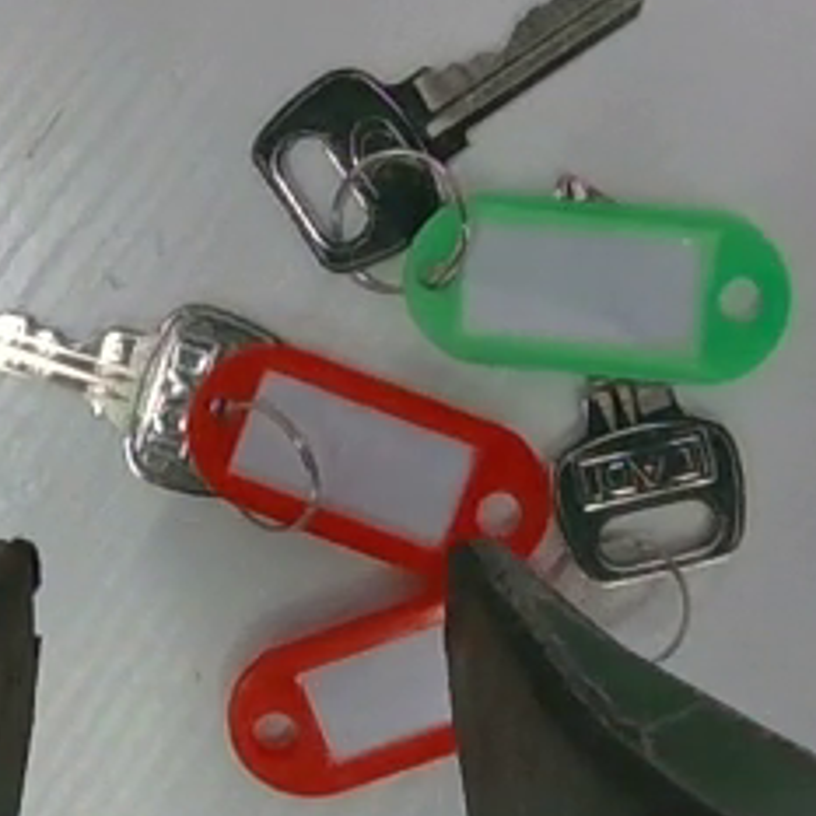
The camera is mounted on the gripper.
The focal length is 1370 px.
**Question:** Which is horizontally closer to the right edge of the image, the green tag located at (565, 285) or the red-tagged key located at (323, 450)?
**Answer:** the green tag

**Question:** The arm sets a ruler down so it separates the red-tagged key located at (323, 450) from the green tag located at (565, 285). Which side of the ruler is the red-tagged key located at (323, 450) on in the image, right or left?
**Answer:** left

